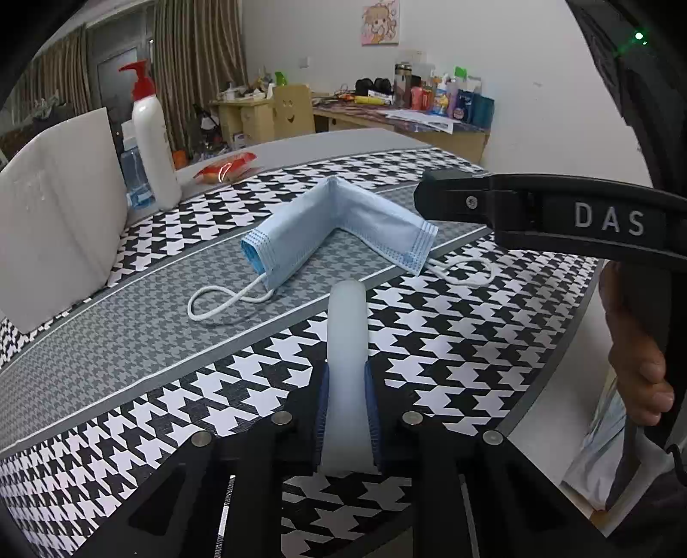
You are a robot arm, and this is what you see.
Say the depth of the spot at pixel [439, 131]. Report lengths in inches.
Its depth is about 24.5 in.
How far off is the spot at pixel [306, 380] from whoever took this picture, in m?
It's about 0.131 m away.
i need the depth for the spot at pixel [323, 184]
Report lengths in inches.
Its depth is about 6.9 in.
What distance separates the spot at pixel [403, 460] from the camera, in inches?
The depth is 2.5 in.
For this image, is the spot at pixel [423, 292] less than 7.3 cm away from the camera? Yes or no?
no
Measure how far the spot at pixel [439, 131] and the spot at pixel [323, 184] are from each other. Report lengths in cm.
About 66.8 cm.
